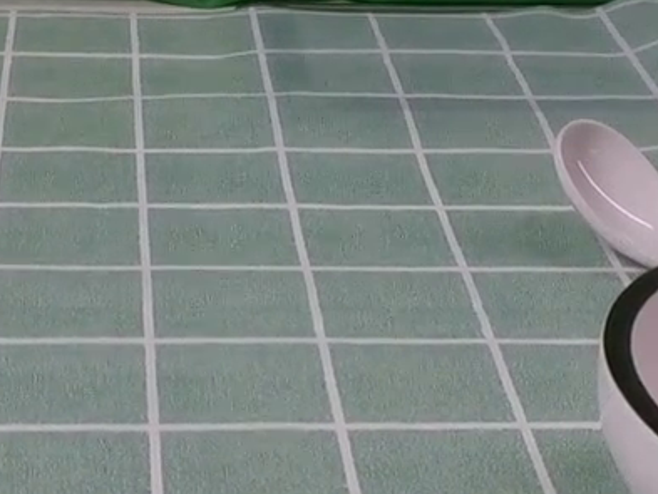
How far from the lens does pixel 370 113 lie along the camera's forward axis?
0.55 meters

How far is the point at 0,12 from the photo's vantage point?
0.61 meters

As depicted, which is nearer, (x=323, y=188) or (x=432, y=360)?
(x=432, y=360)

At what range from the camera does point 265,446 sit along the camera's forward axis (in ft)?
1.25

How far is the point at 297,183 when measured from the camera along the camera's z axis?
1.653 ft

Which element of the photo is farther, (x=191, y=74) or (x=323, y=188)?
(x=191, y=74)

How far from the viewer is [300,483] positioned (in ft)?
1.21

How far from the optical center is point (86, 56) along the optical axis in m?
0.58

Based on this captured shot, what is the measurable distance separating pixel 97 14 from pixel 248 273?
0.20 metres

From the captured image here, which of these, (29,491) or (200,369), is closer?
(29,491)

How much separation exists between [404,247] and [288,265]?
0.04m

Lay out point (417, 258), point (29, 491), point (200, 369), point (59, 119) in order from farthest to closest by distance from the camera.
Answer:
point (59, 119) > point (417, 258) > point (200, 369) > point (29, 491)

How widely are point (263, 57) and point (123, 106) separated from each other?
69mm

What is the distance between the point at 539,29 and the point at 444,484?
303mm

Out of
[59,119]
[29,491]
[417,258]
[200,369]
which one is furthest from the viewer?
[59,119]

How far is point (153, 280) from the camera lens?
44.3 centimetres

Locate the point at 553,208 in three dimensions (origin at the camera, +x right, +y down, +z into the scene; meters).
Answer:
(0.073, -0.012, 0.502)

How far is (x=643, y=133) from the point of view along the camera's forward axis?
0.55 meters

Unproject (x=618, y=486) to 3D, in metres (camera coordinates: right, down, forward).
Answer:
(0.072, 0.060, 0.377)

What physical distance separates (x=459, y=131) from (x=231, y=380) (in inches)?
6.99

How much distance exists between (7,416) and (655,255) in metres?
0.20

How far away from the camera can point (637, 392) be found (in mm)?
320

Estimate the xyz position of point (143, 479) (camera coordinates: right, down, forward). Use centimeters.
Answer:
(-4.5, 5.7, 36.4)
